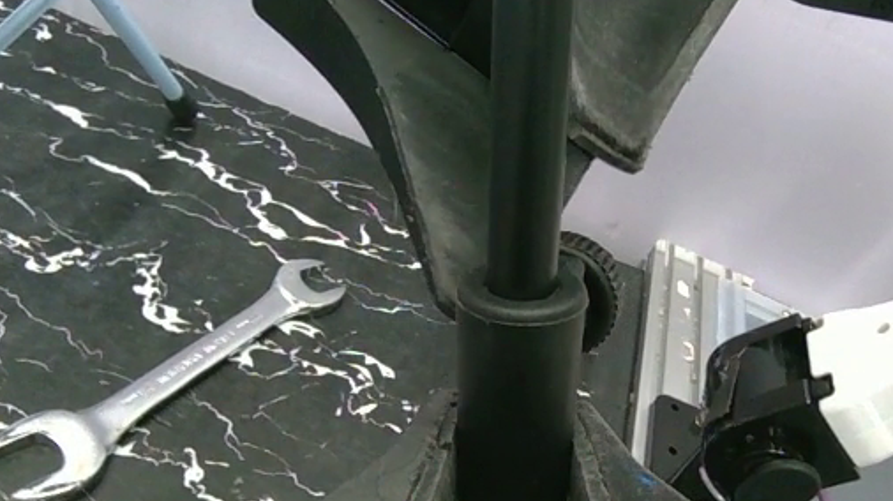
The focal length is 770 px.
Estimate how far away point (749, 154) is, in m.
0.613
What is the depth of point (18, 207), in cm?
45.0
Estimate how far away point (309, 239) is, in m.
0.527
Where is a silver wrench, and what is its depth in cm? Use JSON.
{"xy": [85, 431], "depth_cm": 36.6}
